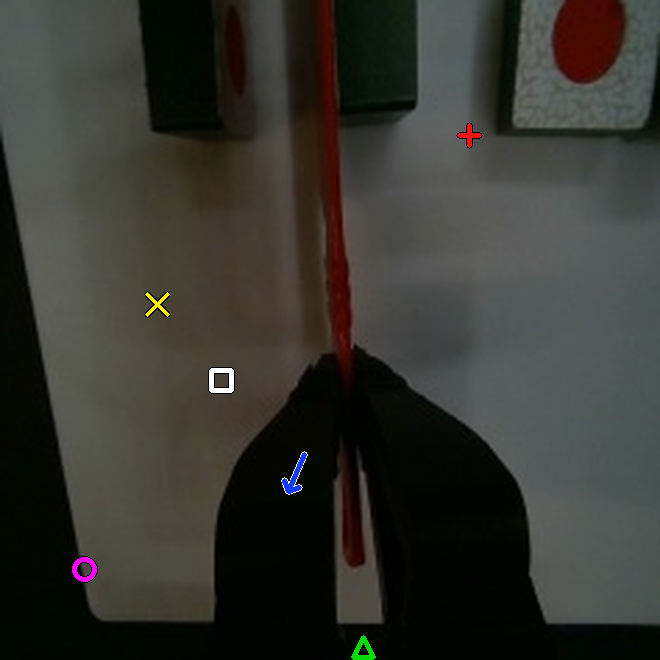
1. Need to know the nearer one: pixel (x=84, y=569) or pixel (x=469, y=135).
Pixel (x=469, y=135).
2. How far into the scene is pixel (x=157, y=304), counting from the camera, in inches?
About 6.5 inches.
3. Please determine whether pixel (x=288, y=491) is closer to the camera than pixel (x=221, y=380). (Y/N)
Y.
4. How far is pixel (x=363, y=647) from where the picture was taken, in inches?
About 7.7 inches.
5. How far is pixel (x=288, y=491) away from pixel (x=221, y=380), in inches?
About 4.0 inches.
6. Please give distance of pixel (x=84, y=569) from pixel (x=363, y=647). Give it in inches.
About 5.1 inches.
